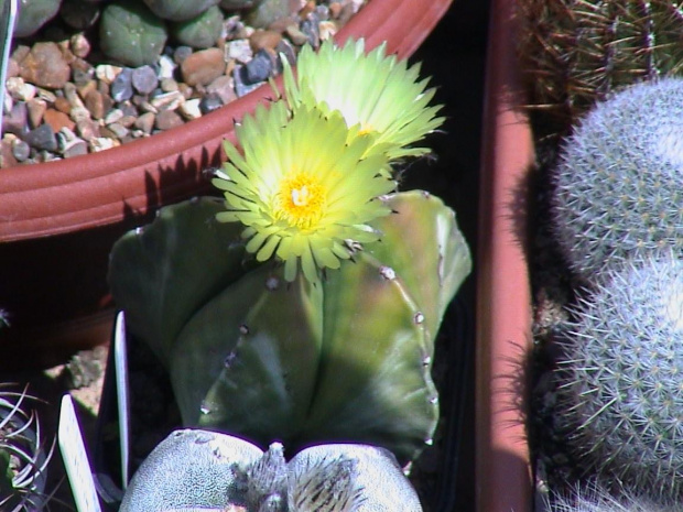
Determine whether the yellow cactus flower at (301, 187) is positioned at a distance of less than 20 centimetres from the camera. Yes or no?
No
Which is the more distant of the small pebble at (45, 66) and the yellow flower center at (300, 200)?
Probably the small pebble.
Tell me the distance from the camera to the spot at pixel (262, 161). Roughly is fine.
Approximately 32 centimetres.
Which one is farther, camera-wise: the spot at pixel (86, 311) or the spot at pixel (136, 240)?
It would be the spot at pixel (86, 311).
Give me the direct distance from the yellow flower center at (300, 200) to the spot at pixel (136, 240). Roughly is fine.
Roughly 5 centimetres.
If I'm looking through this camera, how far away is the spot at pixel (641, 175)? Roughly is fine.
That's 37 centimetres.
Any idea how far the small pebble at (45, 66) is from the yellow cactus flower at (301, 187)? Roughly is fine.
Close to 14 centimetres.
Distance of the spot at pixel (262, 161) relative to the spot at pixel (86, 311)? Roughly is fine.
roughly 15 centimetres
